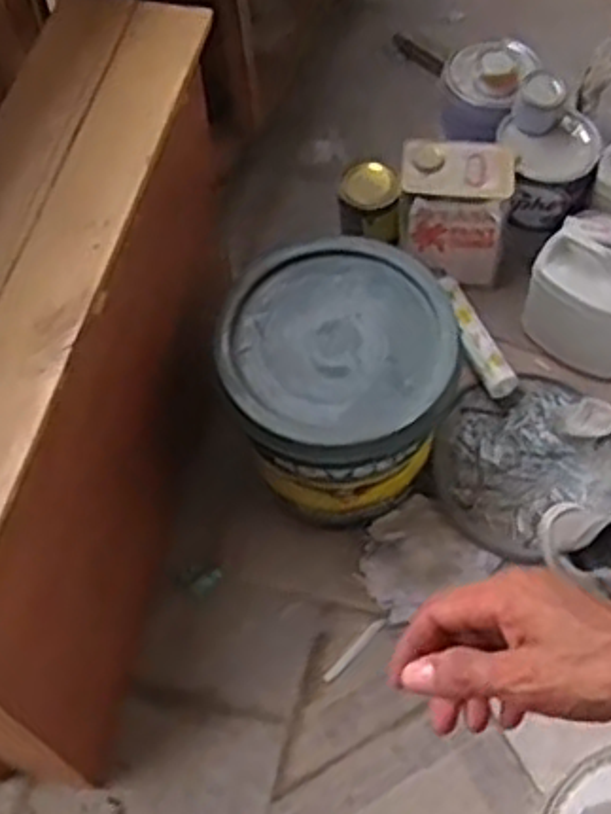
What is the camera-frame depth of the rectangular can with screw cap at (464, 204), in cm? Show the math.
Edge pixels: (460, 141), (461, 284)
Physical size across the view ≈ 22.3 cm
Apparent size = √((461 - 460)² + (284 - 141)²) = 143 px
Focal length ≈ 1050 px
Distance = focal length × physical size / apparent size = 1050 × 22.3 / 143 = 163.7 cm
